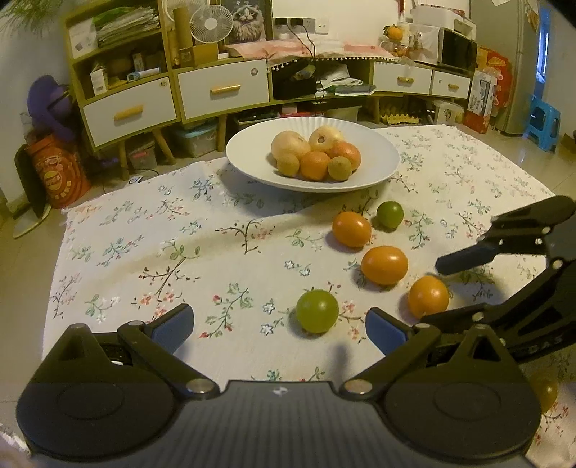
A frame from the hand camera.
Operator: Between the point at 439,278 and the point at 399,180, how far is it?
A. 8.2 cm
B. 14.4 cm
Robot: B
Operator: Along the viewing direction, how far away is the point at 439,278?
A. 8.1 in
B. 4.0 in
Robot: A
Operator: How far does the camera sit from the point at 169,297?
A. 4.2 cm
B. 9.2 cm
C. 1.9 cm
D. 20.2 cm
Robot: D
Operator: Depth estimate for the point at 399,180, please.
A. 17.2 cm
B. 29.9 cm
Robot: B
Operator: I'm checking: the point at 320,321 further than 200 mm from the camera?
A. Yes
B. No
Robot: B
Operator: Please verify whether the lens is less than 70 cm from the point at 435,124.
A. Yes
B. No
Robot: B
